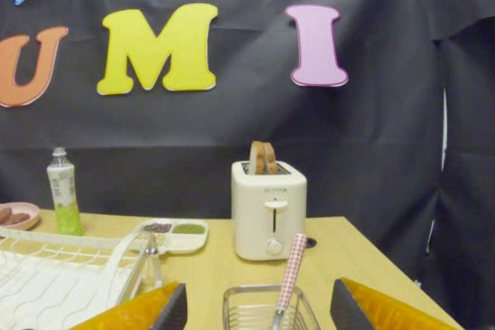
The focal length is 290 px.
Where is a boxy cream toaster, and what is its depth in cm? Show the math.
Position in the image: (266, 193)
Edge pixels: (231, 210), (305, 210)
Apparent span = 305 - 231 = 74 px
Actual span ≈ 12.5 cm
Distance from the camera = focal length * actual span / apparent span = 290 * 12.5 / 74 = 49.0 cm
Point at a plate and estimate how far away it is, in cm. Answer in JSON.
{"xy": [22, 208], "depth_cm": 62.6}
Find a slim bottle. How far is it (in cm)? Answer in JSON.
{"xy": [61, 170], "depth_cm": 49.8}
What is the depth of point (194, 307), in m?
0.35
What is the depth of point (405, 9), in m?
0.73
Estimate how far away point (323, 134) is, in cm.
77.0
